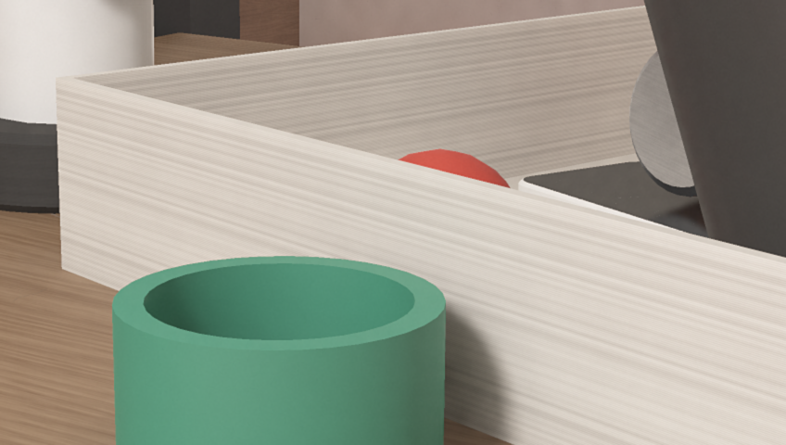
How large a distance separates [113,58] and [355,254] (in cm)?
27.6

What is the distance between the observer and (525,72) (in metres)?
0.891

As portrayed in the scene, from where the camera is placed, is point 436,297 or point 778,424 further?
point 436,297

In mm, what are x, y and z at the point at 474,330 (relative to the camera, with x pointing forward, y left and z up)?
(572, -24, -32)

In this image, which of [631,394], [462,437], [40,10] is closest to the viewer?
[631,394]

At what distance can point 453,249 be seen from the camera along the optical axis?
1.882 feet

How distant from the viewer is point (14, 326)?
67.5 centimetres

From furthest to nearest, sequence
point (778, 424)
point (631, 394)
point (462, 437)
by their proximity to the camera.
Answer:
1. point (462, 437)
2. point (631, 394)
3. point (778, 424)

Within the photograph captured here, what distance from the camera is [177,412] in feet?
1.666

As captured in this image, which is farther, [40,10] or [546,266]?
[40,10]

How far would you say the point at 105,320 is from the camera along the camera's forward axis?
68.3 centimetres

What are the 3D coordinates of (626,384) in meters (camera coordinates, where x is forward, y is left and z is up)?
(0.528, -0.064, -0.044)

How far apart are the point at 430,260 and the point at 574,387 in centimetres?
6.5

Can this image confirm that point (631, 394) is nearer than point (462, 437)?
Yes

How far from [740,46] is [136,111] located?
25.3 cm

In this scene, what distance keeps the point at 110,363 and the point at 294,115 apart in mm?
199

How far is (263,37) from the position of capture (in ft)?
13.186

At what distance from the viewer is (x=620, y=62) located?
0.933 m

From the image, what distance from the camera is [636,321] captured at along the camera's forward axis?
522 millimetres

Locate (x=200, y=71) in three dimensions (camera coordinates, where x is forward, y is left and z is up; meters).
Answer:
(0.769, 0.077, 0.060)

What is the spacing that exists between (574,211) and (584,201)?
287 mm

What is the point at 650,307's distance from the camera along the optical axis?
517 mm

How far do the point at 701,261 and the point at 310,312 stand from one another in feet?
0.435
